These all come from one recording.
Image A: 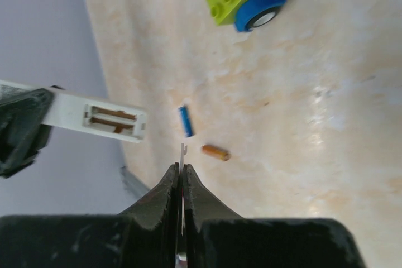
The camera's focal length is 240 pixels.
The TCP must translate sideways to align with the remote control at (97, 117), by 9 cm to the left.
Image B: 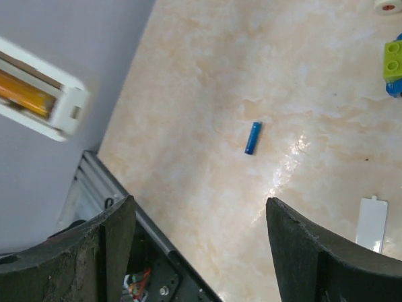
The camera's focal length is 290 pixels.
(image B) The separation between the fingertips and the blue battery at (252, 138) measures 25 cm.
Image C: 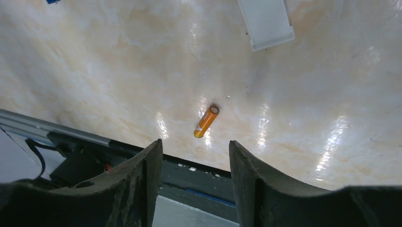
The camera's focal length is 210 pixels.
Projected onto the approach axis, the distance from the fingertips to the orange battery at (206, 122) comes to 4 cm.
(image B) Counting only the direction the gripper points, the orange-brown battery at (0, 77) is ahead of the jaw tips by 3 cm.
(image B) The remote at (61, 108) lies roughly 8 cm from the fingertips.
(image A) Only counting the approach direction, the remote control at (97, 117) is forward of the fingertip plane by 9 cm.
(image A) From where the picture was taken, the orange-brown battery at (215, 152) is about 30 cm away.
